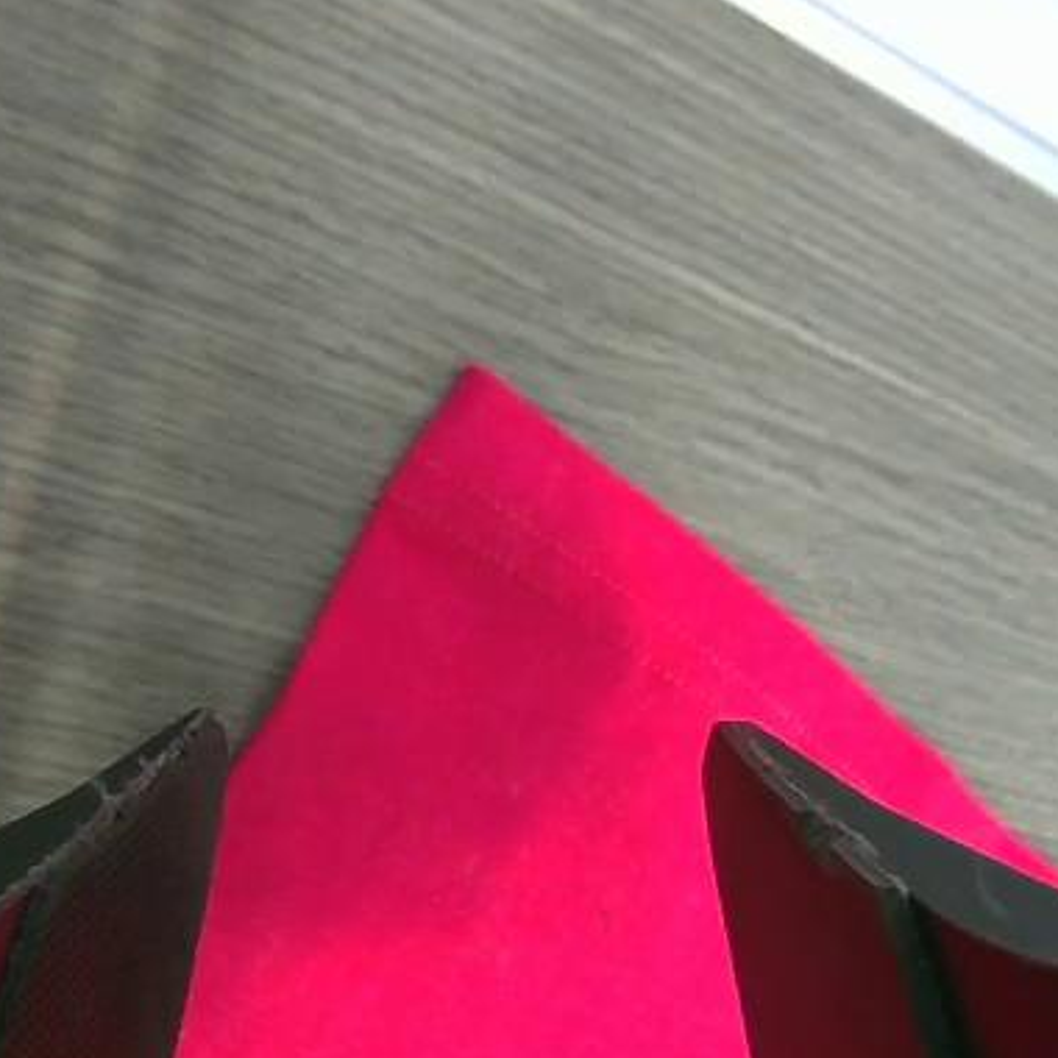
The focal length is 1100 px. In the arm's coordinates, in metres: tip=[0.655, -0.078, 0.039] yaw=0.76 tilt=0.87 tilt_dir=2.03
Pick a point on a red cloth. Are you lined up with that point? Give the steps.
Red cloth: pixel (460, 1045)
Going straight down, the gripper lands at: (439, 720)
Gap right in the picture ≈ 0.004 m
Gap up in the picture ≈ -0.052 m
Picture right, in the arm's axes = (cos(yaw), sin(yaw)) = (cos(0.76), sin(0.76)) = (0.725, 0.689)
Picture up, in the arm's axes = (-sin(yaw), cos(yaw)) = (-0.689, 0.725)
Move = gap right × picture right + gap up × picture up = 0.004 × (0.725, 0.689) + (-0.052) × (-0.689, 0.725) = (0.039, -0.035) m
New position = tip + move = (0.655, -0.078) + (0.039, -0.035) = (0.694, -0.113) m
Distance to move = √(0.039² + (-0.035)²) = 0.052 m
Lined up (within 0.02 m)? 0.052 ≥ 0.02, so no
